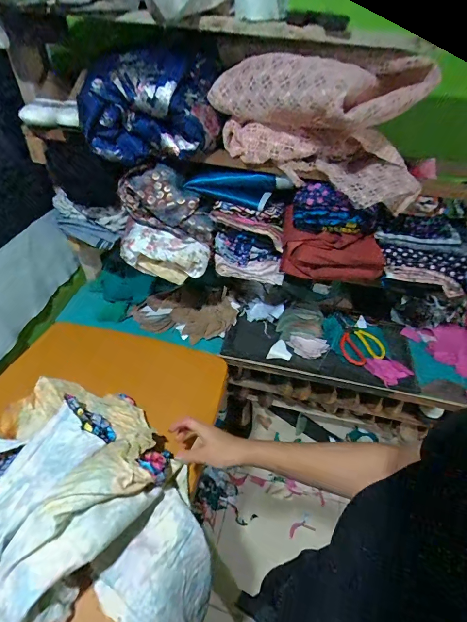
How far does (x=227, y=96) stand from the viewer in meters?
0.645

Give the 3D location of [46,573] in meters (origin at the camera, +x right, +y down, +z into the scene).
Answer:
(-0.220, 0.309, 0.388)

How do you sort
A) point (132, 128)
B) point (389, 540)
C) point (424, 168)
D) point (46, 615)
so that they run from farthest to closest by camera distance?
point (424, 168) > point (132, 128) > point (389, 540) > point (46, 615)

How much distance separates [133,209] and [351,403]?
2.925 feet

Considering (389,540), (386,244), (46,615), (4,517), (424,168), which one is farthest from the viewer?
(424,168)

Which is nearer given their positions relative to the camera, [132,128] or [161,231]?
[132,128]

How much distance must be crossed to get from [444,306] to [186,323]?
0.804m

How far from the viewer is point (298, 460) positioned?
462 millimetres

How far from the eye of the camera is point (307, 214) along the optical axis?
2.387ft

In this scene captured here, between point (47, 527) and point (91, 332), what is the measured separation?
1.481 feet

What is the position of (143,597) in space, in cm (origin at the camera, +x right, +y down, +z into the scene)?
(-12.6, 39.9, 46.0)

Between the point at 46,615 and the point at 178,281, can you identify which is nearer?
the point at 46,615

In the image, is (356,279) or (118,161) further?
(356,279)

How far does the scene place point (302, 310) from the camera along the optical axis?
39.00 inches

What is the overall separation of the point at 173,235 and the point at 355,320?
2.044 ft

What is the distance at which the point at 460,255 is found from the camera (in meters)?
0.740

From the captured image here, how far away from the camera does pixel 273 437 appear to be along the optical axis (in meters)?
1.441

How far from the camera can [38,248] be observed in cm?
97.4

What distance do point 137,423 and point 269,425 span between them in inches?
36.08

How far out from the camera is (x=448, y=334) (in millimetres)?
1026

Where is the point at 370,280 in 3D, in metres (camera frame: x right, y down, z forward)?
(0.320, -0.072, 0.771)

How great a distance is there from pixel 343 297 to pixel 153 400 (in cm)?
70.6

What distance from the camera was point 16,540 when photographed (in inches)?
16.27
